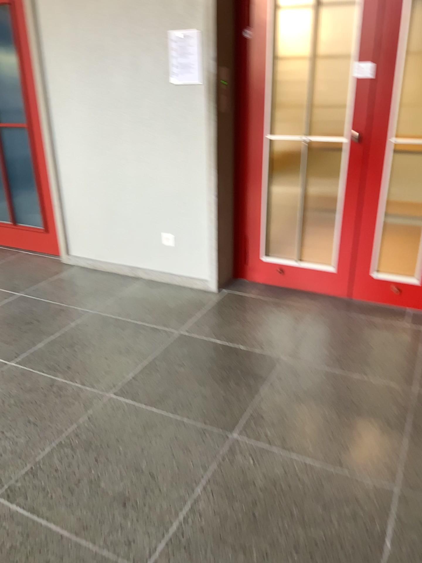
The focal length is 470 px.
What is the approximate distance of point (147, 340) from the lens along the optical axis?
9.27 ft

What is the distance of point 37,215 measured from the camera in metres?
4.22

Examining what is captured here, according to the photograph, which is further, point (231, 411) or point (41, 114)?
point (41, 114)

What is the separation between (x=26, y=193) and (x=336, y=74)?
283 cm

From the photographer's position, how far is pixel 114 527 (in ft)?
5.37

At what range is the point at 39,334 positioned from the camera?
291 centimetres

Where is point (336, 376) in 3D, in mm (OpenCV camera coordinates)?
(654, 505, 2467)

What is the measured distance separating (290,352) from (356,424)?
66 centimetres

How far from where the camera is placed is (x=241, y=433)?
2.07 metres

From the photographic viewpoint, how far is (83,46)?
3268mm

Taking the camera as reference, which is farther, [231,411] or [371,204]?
[371,204]

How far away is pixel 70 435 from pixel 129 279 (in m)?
1.75

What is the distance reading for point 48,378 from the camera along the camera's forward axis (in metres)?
2.48

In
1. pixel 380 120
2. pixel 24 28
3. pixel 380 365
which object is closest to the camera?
pixel 380 365

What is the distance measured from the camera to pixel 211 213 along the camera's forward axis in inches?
129

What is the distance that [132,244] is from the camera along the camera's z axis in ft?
12.1

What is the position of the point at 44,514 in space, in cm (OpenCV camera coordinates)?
(-61, 85, 169)

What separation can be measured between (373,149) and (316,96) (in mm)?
492

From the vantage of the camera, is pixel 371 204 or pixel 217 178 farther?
pixel 217 178

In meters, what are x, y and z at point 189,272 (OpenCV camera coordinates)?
(-0.17, -0.05, 3.54)

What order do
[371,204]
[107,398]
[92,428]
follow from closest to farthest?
[92,428], [107,398], [371,204]

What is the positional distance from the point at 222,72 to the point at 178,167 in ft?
2.22

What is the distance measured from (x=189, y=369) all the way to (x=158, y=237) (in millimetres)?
1330
